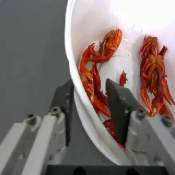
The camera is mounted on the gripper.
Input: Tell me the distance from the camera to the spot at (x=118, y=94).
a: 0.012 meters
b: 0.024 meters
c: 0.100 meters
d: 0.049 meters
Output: c
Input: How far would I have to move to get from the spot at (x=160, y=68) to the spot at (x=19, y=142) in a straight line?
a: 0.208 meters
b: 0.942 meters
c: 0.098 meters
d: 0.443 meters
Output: a
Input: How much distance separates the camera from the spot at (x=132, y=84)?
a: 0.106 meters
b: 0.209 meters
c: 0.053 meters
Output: b
